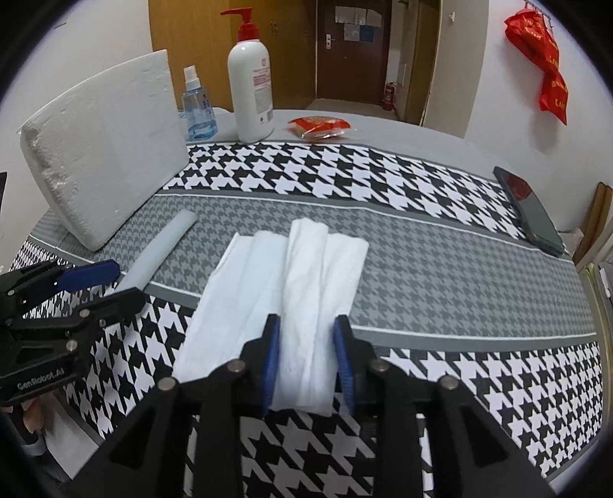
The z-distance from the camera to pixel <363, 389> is 7.1 centimetres.
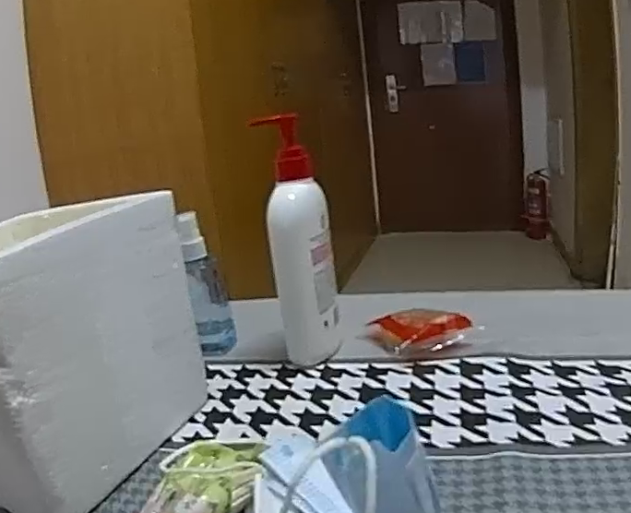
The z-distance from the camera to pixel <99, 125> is 157.7 centimetres.
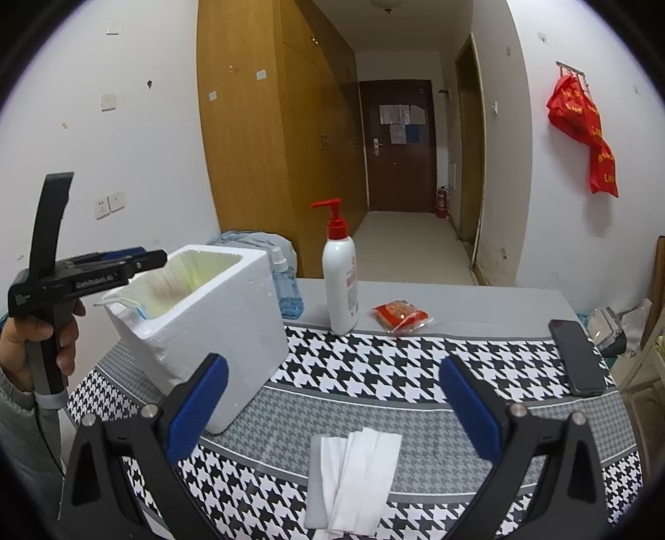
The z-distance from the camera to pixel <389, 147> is 323.2 centimetres.
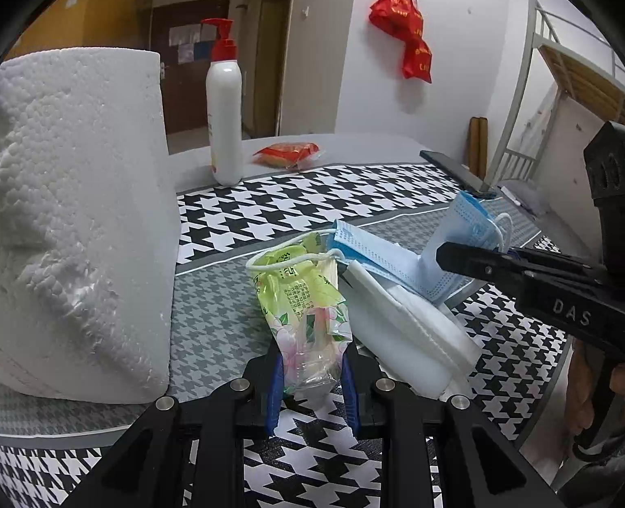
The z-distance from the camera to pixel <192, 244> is 19.9 centimetres.
